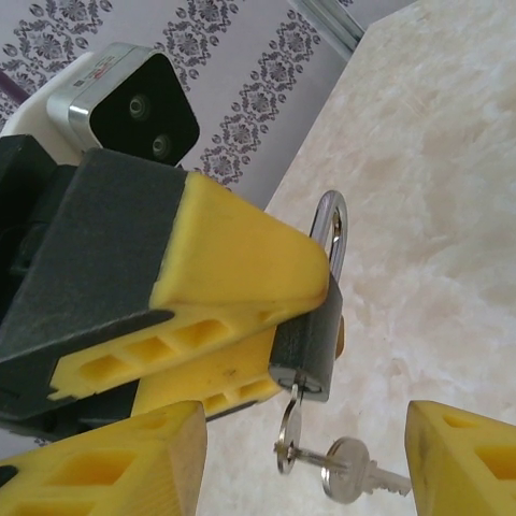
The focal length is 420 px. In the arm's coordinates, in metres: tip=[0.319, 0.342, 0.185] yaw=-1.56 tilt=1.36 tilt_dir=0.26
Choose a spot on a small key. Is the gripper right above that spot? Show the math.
Small key: pixel (361, 477)
Where the gripper would land: right of the picture
Error right in the picture ≈ -0.012 m
Error up in the picture ≈ -0.002 m
Picture right, in the arm's axes = (cos(yaw), sin(yaw)) = (cos(-1.56), sin(-1.56)) = (0.011, -1.000)
Picture up, in the arm's axes = (-sin(yaw), cos(yaw)) = (1.000, 0.011)
Move = error right · picture right + error up · picture up = -0.012 · (0.011, -1.000) + (-0.002) · (1.000, 0.011) = (-0.002, 0.012) m
Target = tip + move = (0.319, 0.342) + (-0.002, 0.012) = (0.317, 0.354) m
Length of the move = √((-0.002)² + 0.012²) = 0.012 m
Lined up (within 0.02 m)? 0.012 < 0.02, so yes
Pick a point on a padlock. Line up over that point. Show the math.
Padlock: pixel (306, 341)
Where the gripper would land: right of the picture
Error right in the picture ≈ 0.008 m, after correcting for the viewing angle (in raw pixels, the point is left of the landing spot)
Error up in the picture ≈ 0.015 m
Picture right, in the arm's axes = (cos(yaw), sin(yaw)) = (cos(-1.56), sin(-1.56)) = (0.011, -1.000)
Picture up, in the arm's axes = (-sin(yaw), cos(yaw)) = (1.000, 0.011)
Move = error right · picture right + error up · picture up = 0.008 · (0.011, -1.000) + 0.015 · (1.000, 0.011) = (0.015, -0.008) m
Target = tip + move = (0.319, 0.342) + (0.015, -0.008) = (0.334, 0.334) m
Length of the move = √(0.015² + (-0.008)²) = 0.017 m
Lined up before the move (within 0.02 m)? 0.017 < 0.02, so yes
